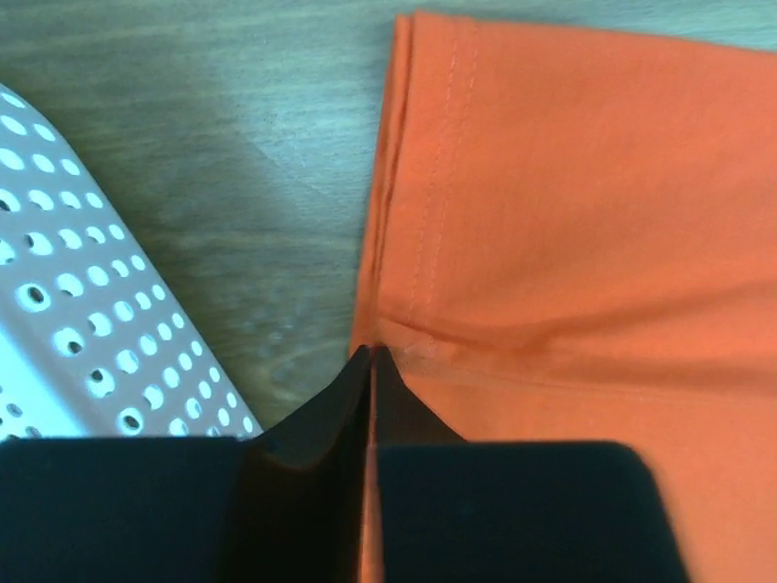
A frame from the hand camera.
Question: The cloth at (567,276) sits on which side of the fingers, left or right? Tell me briefly.
Answer: Right, that's it.

Question: Distance the end effector must still advance to draw even with the cloth? Answer in cm. Tell me briefly.
Answer: Around 2.2 cm forward.

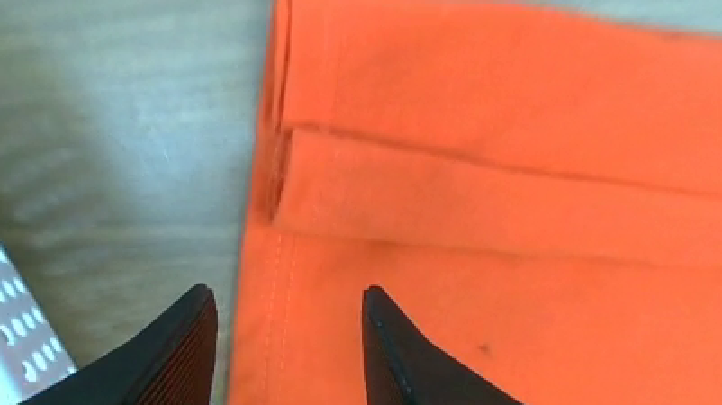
Question: The cloth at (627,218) sits on which side of the fingers, left or right? Tell me briefly.
Answer: Right, that's it.

Question: Distance the end effector must still advance to draw even with the cloth? Answer in cm. Tell me briefly.
Answer: Around 6.9 cm forward.

